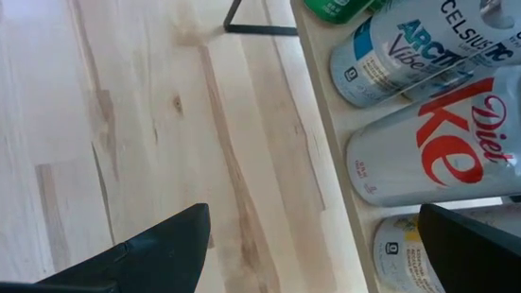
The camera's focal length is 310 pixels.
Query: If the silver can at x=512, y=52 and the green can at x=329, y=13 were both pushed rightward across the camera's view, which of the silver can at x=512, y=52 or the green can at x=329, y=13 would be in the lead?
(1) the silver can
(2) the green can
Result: 1
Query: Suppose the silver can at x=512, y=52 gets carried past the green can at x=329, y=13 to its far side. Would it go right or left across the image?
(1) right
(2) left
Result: 2
